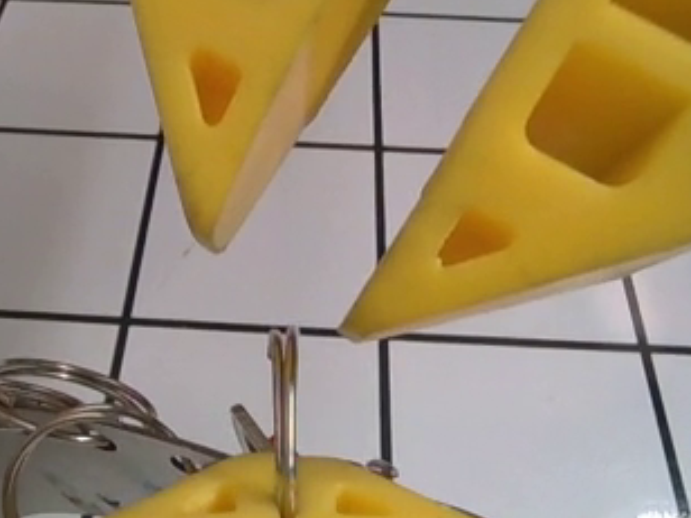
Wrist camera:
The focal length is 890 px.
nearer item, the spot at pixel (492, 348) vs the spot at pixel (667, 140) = The spot at pixel (667, 140).
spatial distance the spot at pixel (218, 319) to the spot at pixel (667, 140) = 282 mm.
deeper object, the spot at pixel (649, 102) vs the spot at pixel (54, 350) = The spot at pixel (54, 350).
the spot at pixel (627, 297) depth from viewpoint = 366 mm.
